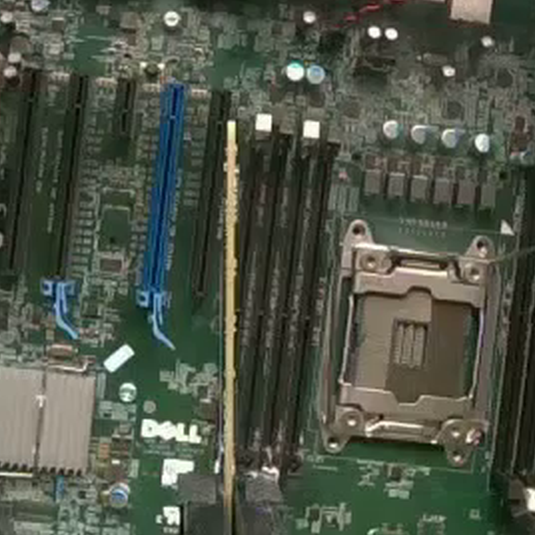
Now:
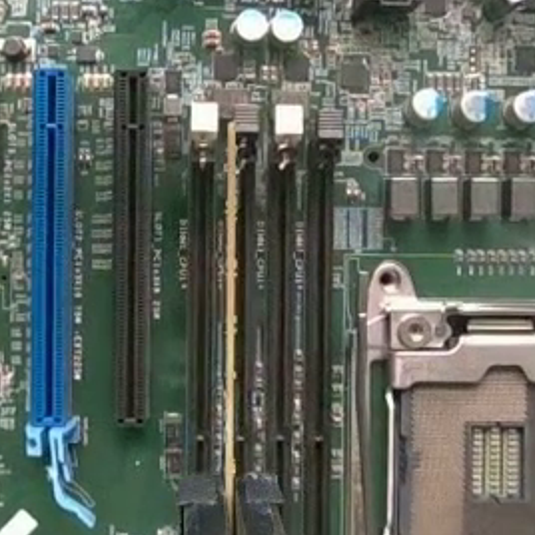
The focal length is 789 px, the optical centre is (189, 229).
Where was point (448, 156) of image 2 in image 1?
[401, 161]
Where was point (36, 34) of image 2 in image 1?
[166, 62]
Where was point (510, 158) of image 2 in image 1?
[437, 167]
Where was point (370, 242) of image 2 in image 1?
[349, 207]
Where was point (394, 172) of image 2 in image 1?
[368, 167]
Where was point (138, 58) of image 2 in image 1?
[225, 83]
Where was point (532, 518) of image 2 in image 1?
[426, 379]
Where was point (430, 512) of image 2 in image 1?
[367, 369]
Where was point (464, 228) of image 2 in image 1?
[405, 205]
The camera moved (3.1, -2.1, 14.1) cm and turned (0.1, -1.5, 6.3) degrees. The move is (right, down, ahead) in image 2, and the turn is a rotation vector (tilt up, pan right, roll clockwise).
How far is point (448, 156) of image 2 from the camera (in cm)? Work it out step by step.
Match in image 1: (401, 161)
Lens distortion: small
Without the rotation = (401, 161) rotated by (-0.1, 1.5, -6.3) degrees = (414, 138)
Disparity in x = 414 − 448 = -34 px
Pixels from centre = 414 − 189 = 225 px
Depth = (focal length × move right − pixels from centre × move ahead) ÷ disparity = (789 × 3.1 − 225 × 14.1) ÷ (-34) = (2445.9 − 3172.5) ÷ (-34) = -726.6 ÷ (-34) = 21.4 cm
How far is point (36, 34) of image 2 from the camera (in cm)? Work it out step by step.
Match in image 1: (166, 62)
Lens distortion: small
Without the rotation = (166, 62) rotated by (-0.1, 1.5, -6.3) degrees = (169, 66)
Disparity in x = 169 − 36 = 133 px
Pixels from centre = 169 − 189 = -20 px
Depth = (focal length × move right − pixels from centre × move ahead) ÷ disparity = (789 × 3.1 − (-20) × 14.1) ÷ 133 = (2445.9 − (-282)) ÷ 133 = 2727.9 ÷ 133 = 20.5 cm
